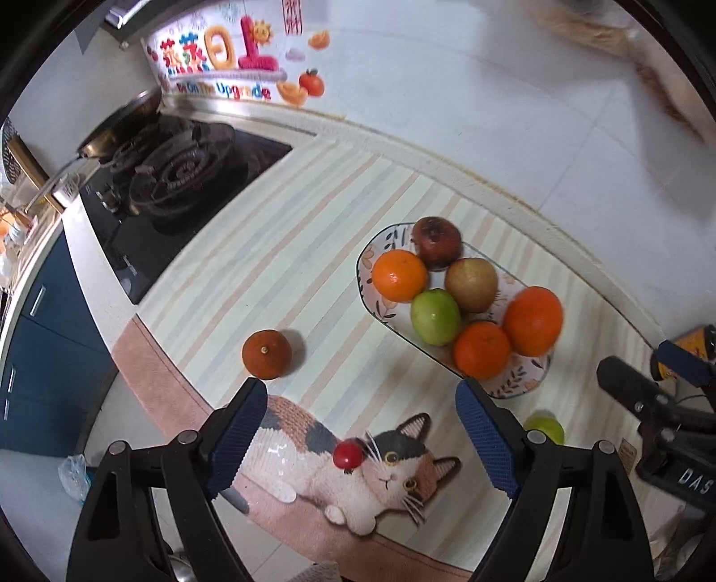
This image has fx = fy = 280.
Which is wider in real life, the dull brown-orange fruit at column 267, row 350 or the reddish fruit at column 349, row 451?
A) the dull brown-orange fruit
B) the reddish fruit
A) the dull brown-orange fruit
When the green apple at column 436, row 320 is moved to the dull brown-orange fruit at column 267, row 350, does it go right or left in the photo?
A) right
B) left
B) left
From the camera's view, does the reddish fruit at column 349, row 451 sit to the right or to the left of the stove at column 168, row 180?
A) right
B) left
A) right
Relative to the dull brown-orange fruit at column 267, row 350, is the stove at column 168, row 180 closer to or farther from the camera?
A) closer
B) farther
B) farther
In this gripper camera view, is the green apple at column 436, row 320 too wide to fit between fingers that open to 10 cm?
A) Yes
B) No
B) No
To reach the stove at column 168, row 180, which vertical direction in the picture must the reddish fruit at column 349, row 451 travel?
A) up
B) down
A) up
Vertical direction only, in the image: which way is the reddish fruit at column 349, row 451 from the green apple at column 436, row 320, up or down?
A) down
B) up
A) down
